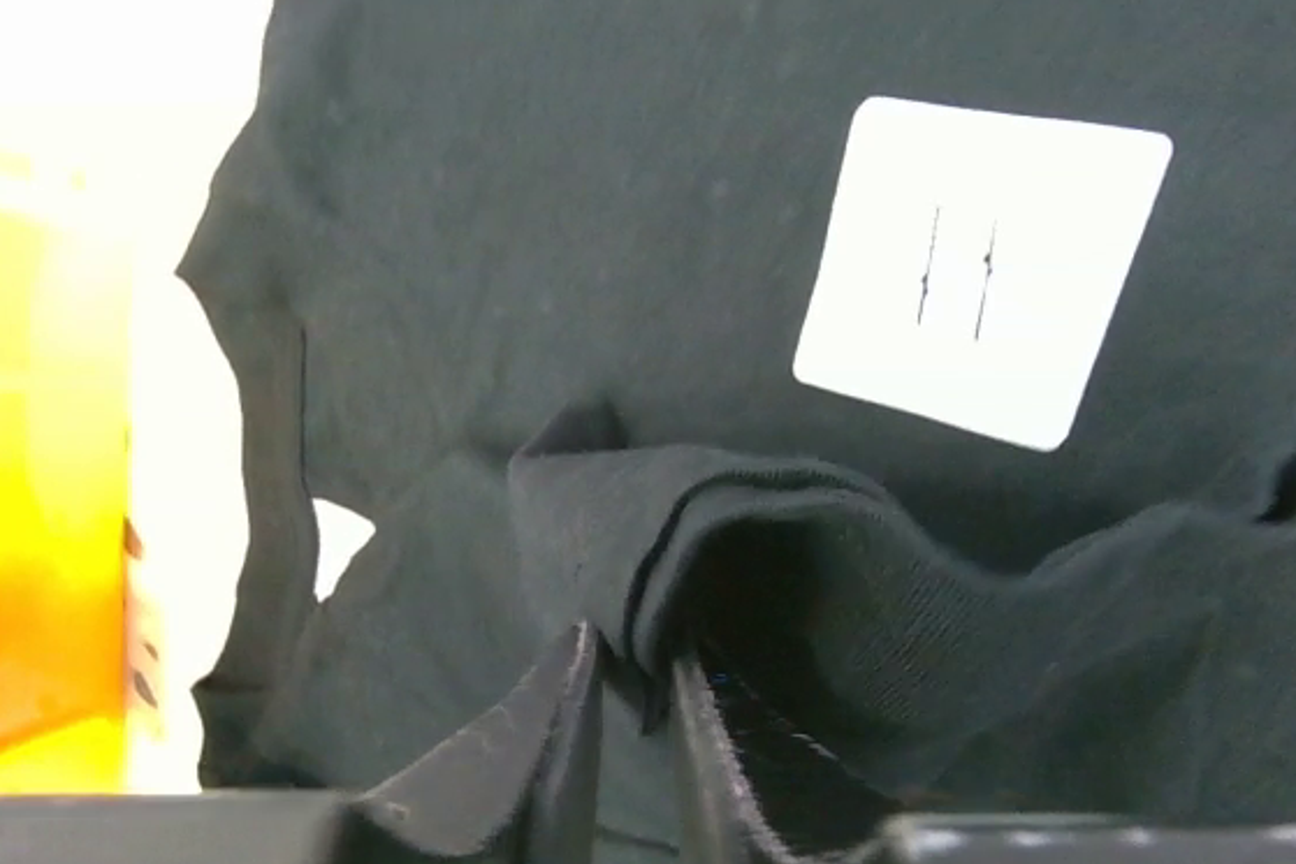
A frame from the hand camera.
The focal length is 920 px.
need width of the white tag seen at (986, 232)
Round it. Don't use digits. Two inches.
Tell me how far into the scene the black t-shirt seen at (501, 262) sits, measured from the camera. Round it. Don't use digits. Eight inches.
